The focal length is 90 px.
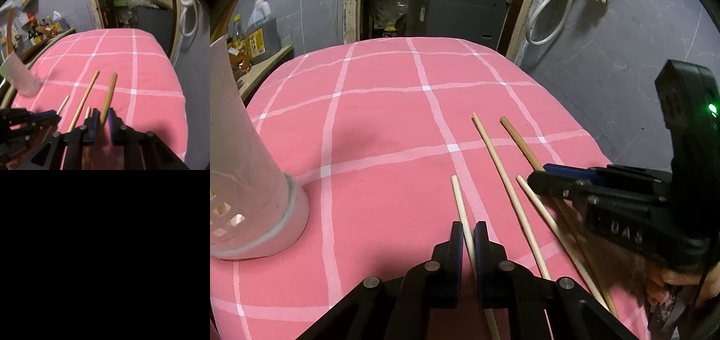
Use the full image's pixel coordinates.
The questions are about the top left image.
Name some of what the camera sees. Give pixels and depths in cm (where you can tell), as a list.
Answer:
- thin stick (2,56)
- brown chopstick (109,92): 13.8 cm

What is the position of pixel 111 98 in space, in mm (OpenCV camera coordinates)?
(10, 22, 135)

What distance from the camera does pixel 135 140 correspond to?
0.195ft

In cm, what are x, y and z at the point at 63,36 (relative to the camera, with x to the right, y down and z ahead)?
(-32.1, -39.0, 55.3)

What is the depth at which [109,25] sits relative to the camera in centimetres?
106.2

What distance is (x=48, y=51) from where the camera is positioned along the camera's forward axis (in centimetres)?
31.4

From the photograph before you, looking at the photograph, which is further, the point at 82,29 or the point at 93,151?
the point at 82,29

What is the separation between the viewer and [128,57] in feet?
0.61

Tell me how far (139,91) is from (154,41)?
21.7 centimetres

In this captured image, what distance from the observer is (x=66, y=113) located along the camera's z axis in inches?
5.15

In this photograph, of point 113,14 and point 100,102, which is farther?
point 113,14

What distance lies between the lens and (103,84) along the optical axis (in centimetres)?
15.6

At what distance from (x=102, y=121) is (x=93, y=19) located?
2.531ft

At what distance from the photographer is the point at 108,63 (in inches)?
7.44

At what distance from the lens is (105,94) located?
142 mm

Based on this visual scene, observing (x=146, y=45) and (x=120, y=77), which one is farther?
(x=146, y=45)

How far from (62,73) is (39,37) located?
762 mm

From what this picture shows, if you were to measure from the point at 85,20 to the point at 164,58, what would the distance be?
720mm
